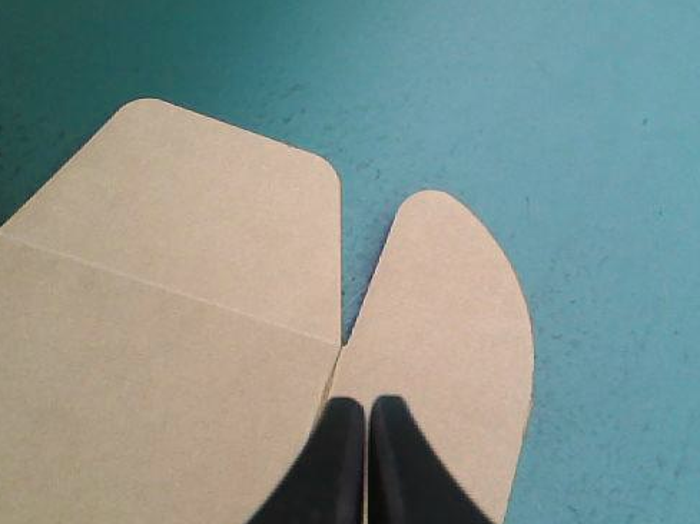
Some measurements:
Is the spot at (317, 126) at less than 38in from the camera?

yep

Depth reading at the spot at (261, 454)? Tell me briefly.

It's roughly 13.8in from the lens.

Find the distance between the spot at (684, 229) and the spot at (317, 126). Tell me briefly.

I'd say 8.4in.

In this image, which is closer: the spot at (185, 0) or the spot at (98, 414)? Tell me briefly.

The spot at (98, 414).

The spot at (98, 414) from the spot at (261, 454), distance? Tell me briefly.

About 3.2in.

